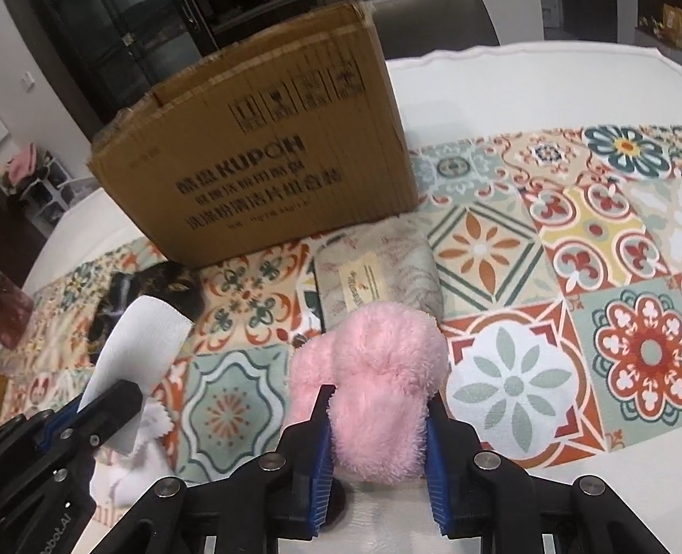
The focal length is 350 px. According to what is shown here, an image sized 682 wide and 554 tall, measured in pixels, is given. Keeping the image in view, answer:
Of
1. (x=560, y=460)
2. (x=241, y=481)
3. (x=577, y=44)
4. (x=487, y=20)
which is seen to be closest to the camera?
(x=241, y=481)

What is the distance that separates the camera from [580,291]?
0.185 meters

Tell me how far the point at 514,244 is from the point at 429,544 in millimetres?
196

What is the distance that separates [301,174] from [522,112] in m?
0.257

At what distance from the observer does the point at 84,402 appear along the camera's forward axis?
0.130 m

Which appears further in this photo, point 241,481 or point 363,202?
point 363,202

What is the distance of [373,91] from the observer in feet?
0.622

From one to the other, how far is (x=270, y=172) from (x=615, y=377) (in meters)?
0.255

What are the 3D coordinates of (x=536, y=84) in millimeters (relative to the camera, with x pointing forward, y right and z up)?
(351, 238, 251)

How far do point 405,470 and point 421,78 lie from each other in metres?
0.495

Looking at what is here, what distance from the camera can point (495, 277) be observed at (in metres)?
0.213

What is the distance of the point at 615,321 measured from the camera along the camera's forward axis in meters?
0.165

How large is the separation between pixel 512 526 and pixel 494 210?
0.238 m

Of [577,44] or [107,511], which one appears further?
[577,44]

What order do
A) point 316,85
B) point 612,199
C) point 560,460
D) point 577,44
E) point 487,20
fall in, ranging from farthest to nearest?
point 487,20 > point 577,44 > point 612,199 > point 316,85 > point 560,460

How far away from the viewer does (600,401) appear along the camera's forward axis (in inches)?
5.65

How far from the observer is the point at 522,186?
0.253 metres

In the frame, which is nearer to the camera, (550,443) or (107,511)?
(550,443)

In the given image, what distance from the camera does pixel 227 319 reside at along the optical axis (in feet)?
0.895

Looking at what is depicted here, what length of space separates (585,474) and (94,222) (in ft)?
2.566

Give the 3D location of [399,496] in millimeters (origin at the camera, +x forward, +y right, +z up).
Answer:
(155, 28, -113)

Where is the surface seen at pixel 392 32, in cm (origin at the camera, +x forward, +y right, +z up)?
(52.8, 8.1, 44.8)

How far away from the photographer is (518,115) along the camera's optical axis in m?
0.316
